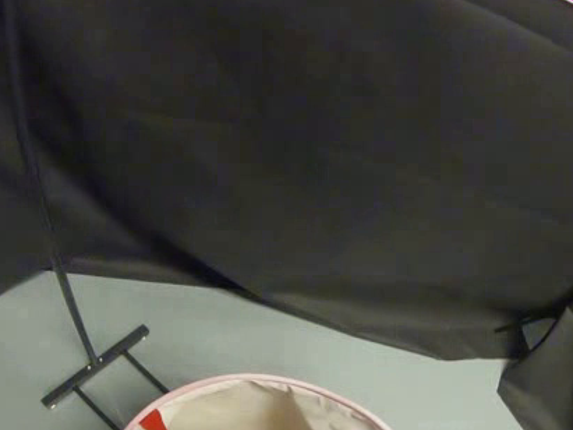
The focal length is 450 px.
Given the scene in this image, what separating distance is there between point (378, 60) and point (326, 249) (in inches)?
17.35

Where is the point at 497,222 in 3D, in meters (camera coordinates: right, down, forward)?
(0.383, 0.007, 0.748)

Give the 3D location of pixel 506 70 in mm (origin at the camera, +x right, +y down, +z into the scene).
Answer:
(308, -242, 549)

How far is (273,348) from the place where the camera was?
1.064 m

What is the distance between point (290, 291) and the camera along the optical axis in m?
0.999

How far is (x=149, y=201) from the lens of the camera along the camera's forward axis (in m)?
0.850

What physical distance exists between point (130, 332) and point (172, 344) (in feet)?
0.376

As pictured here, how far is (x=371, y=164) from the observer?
0.710 metres

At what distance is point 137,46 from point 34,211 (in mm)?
562

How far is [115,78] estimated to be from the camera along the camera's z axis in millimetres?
646

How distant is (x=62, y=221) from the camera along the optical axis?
36.76 inches

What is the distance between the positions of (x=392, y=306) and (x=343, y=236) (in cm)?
27.3

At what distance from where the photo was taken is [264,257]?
925 millimetres

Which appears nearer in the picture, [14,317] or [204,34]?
[204,34]

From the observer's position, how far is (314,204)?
2.608 feet

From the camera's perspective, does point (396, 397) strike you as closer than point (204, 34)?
No

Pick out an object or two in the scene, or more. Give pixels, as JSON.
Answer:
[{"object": "round white laundry hamper", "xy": [285, 418]}, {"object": "thin black rack pole", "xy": [70, 303]}]

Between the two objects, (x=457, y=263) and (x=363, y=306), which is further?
(x=363, y=306)
